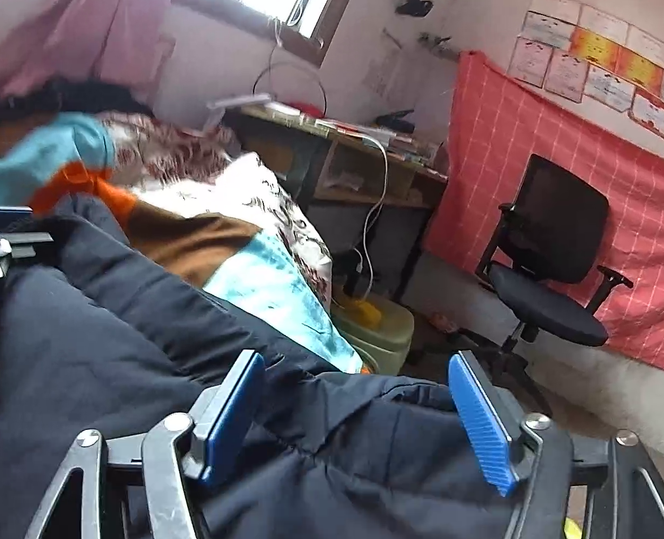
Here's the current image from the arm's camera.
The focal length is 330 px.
Seen from the camera, the point at column 505, row 206 lies further off than the point at column 166, row 234 by about 23.8 inches.
Seen from the camera, the point at column 448, row 122 lies further off than the point at column 632, row 180 by about 18.7 inches.
The actual distance between the point at column 632, row 180 and the point at column 550, row 22 is close to 36.3 inches.
The depth of the point at column 466, row 182 is 55.8 inches.
